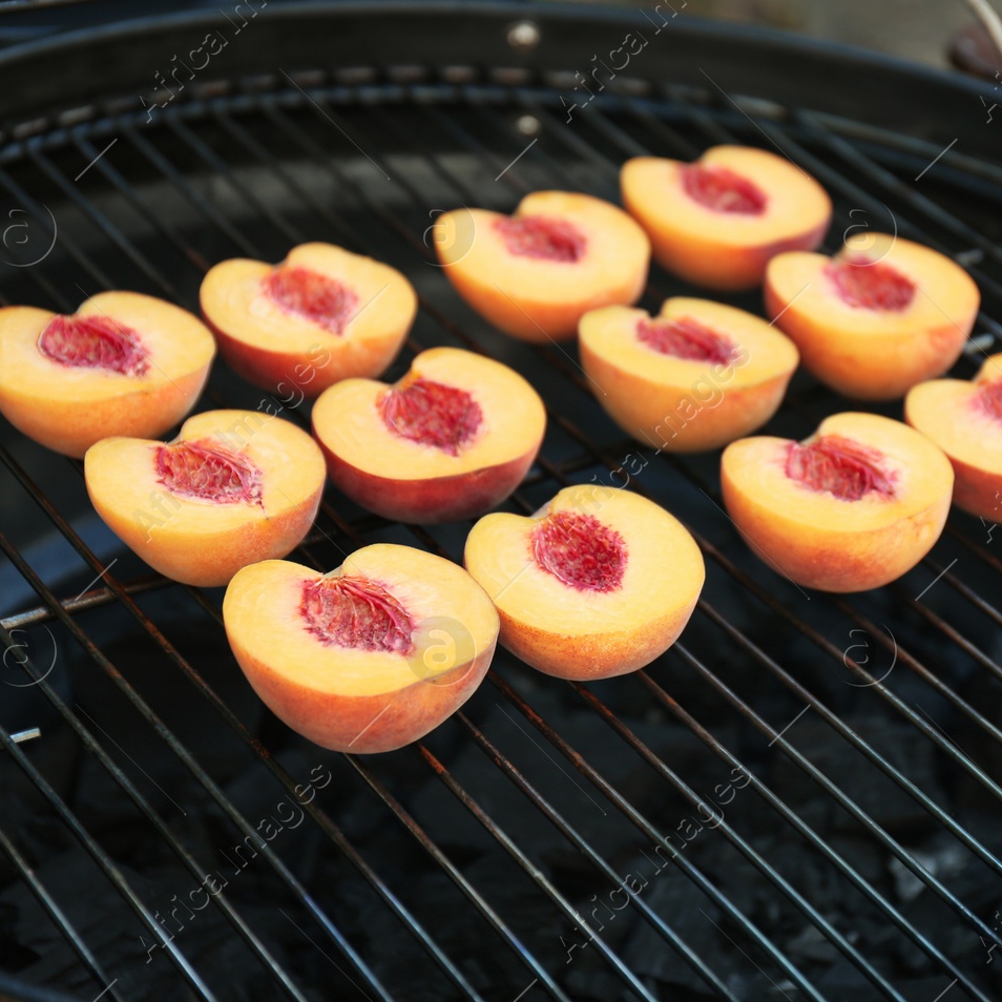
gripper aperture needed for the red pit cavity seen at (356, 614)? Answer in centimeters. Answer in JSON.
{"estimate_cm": 2.0}
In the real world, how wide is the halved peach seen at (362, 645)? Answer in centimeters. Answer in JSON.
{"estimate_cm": 7.1}
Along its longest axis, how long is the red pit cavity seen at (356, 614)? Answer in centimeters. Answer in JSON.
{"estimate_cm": 3.2}
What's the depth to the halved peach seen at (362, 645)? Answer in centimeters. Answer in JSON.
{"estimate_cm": 59.3}
